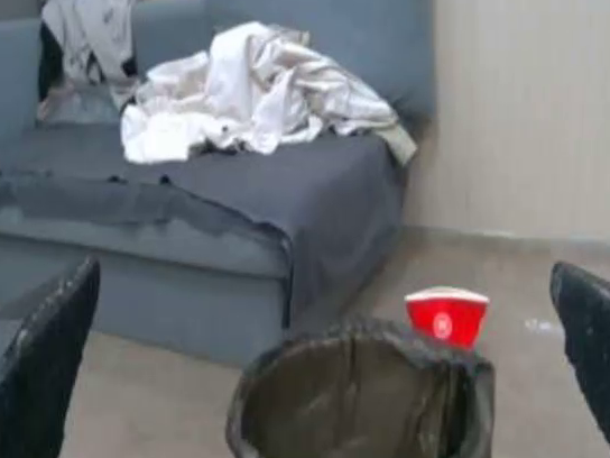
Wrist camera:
Give the depth of point (467,42) relative to the camera. Report lengths in m. Number only.
Answer:
1.51
Point (330,211) — depth in m? Number only.
Answer:
1.07
Find out if point (528,409) is farther than 0.6 m from the camera
Answer yes or no.
Answer:
yes
how much farther is point (518,115) compared to point (45,216)
Report lengths in m. Number only.
Answer:
0.26
Judging from the image, how far is point (330,211) from point (45,216) in m? Number only.
Answer:
0.67
How far off is point (481,182) from point (248,277) in m? Number only.
Answer:
0.83
How far back from the lens is point (481,182) in m? Number only.
Answer:
1.57
Where along the depth axis is point (248,277), counting from the camera in m? Number only.
Answer:
1.02
